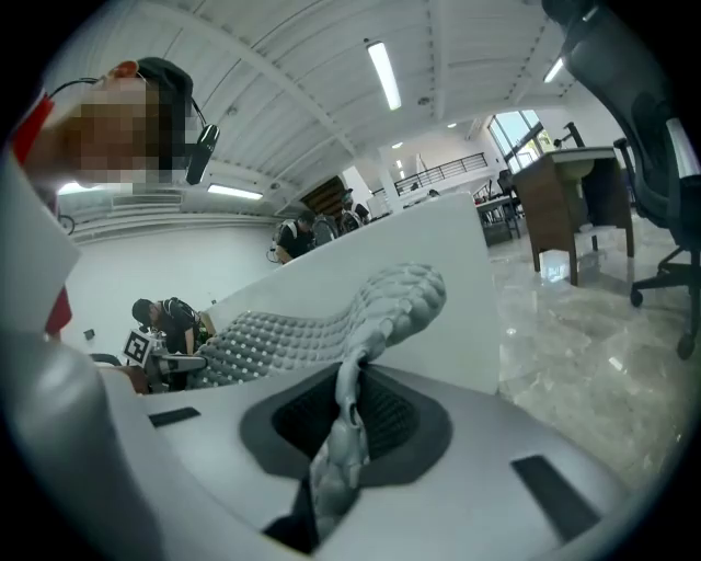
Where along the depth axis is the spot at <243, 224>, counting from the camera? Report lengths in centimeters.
382.0cm

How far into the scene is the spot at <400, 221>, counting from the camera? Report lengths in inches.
13.4in

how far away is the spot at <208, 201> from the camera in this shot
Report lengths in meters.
2.683m

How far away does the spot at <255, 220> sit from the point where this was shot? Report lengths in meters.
3.969m

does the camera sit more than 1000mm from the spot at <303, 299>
no

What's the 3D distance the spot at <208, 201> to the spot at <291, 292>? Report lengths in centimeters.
404.5cm

